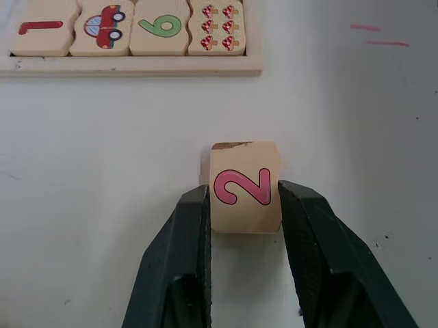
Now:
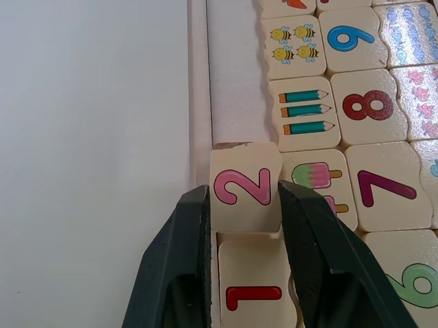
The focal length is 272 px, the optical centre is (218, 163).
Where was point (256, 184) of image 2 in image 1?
moved
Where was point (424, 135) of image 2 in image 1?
out of view
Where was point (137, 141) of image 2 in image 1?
out of view
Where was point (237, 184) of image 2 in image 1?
moved
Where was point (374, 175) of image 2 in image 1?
out of view
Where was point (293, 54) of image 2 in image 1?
out of view
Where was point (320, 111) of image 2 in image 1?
out of view
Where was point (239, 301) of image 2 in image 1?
[28, 28]
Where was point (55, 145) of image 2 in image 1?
out of view
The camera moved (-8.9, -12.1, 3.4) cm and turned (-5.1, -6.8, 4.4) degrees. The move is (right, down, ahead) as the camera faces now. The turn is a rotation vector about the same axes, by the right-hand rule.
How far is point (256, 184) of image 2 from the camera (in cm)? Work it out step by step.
In image 1: it moved, so can't triangulate
Depth by eye ≈ 9.8 cm
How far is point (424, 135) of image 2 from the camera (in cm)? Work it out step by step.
In image 1: out of view, so can't triangulate
Depth by eye ≈ 10.8 cm
